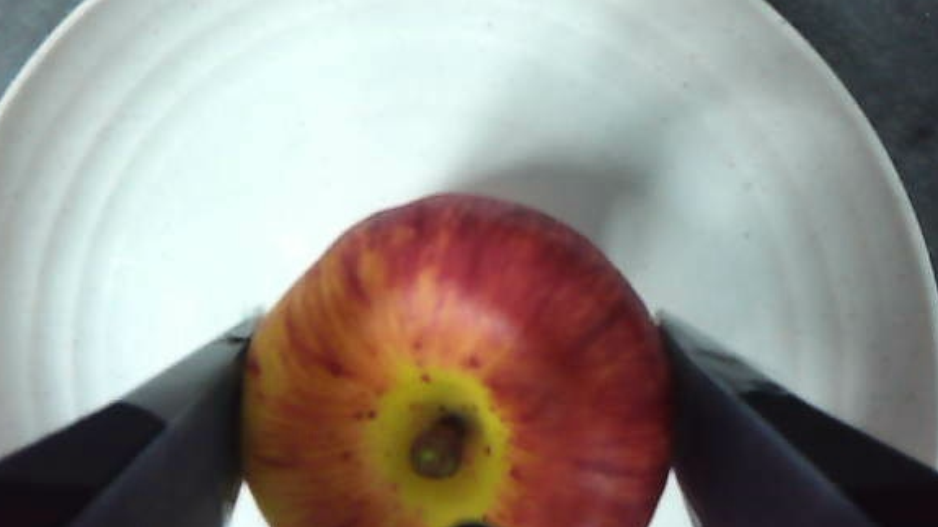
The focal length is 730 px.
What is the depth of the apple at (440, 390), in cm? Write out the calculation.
Actual size ~ 6.1 cm
Endpoints: (243, 390), (669, 390)
Size in the image = 669 - 243 = 426 px
Distance from the camera = focal length * actual size / size in the image = 730 * 6.1 / 426 = 10.5 cm
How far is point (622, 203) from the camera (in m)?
0.163
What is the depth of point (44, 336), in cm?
16.1
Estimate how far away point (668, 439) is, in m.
0.103
